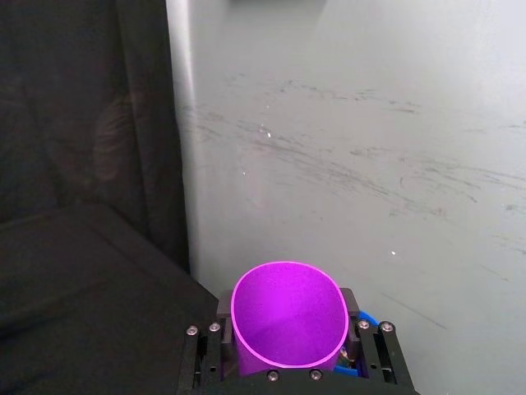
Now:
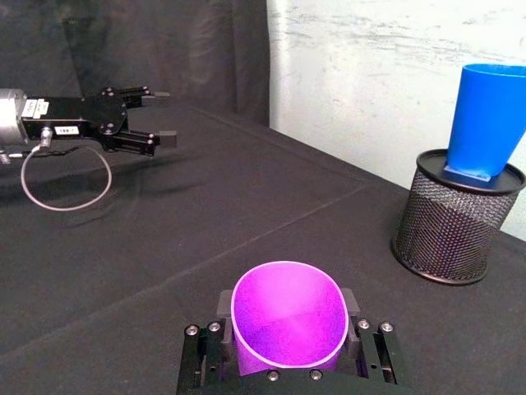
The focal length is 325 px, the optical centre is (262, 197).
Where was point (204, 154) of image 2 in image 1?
[72, 309]
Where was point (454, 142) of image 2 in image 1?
out of view
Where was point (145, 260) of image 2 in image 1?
out of view
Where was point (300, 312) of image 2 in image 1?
moved
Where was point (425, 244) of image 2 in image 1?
out of view
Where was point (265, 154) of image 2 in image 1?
[146, 304]
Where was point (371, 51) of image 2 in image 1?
[274, 160]
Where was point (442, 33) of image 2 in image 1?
[334, 157]
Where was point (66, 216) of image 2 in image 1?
out of view
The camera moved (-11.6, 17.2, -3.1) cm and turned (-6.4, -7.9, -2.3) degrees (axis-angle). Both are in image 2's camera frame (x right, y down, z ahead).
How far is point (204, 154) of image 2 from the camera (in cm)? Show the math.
Same point in image 1: (72, 309)
Lens distortion: small
With the camera's turn undone = (72, 309) rotated by (6.4, 7.9, 2.3) degrees = (129, 258)
Disparity in y = 258 - 154 = 104 px
Pixels from centre = 258 - 197 = 61 px
Depth = (focal length * move down - pixels from centre * move ahead) / disparity = (325 * 17.2 - 61 * (-3.1)) / 104 = (5590 - (-189.1)) / 104 = 5779.1 / 104 = 55.6 cm
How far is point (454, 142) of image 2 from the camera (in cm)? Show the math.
Same point in image 1: out of view, so can't triangulate
Depth ~ 27.5 cm
